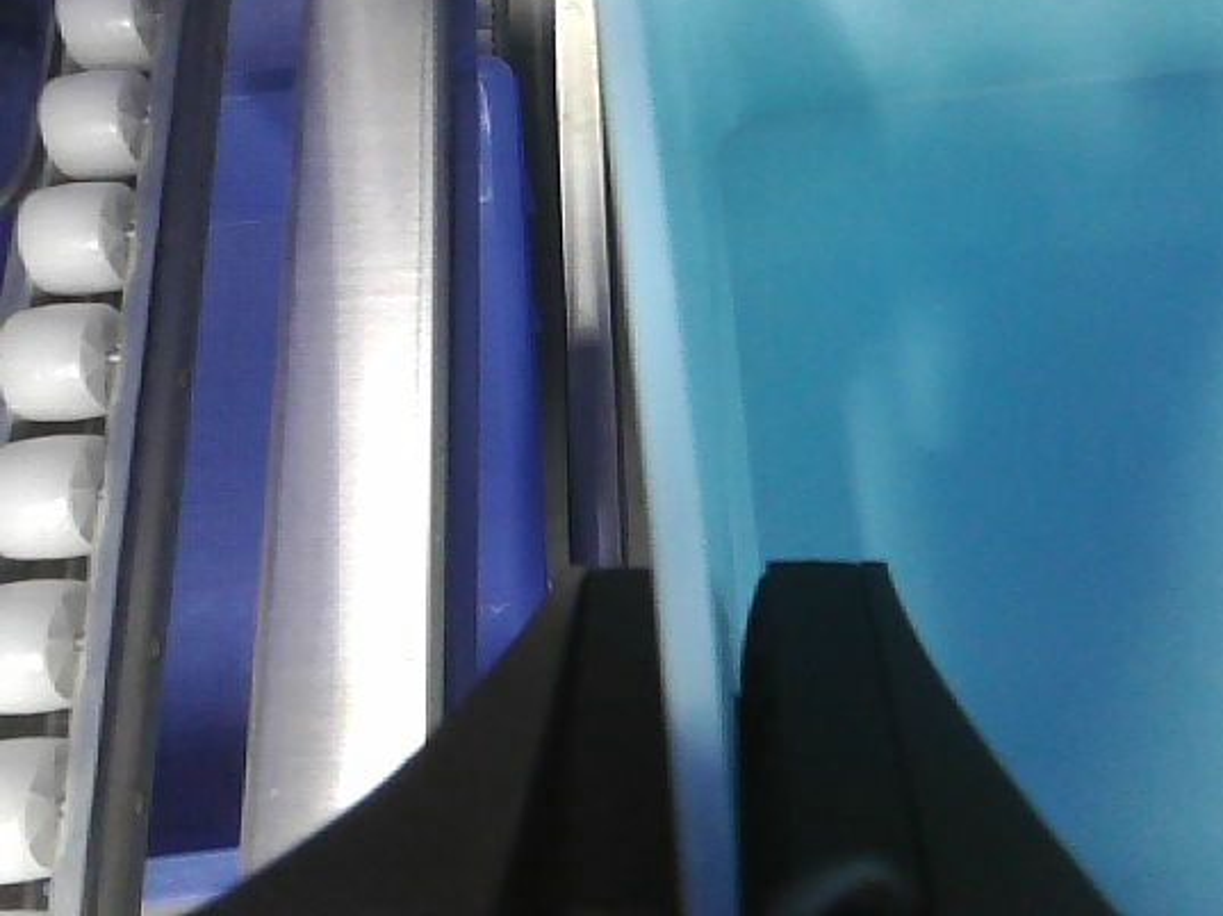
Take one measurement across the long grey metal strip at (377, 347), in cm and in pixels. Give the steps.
Actual size: about 3.5 cm
Edges: (284, 340), (441, 352)
Apparent size = sqrt((441 - 284)^2 + (352 - 340)^2) = 157 px
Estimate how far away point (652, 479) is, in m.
0.095
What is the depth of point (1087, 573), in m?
0.193
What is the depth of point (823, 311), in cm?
20.8
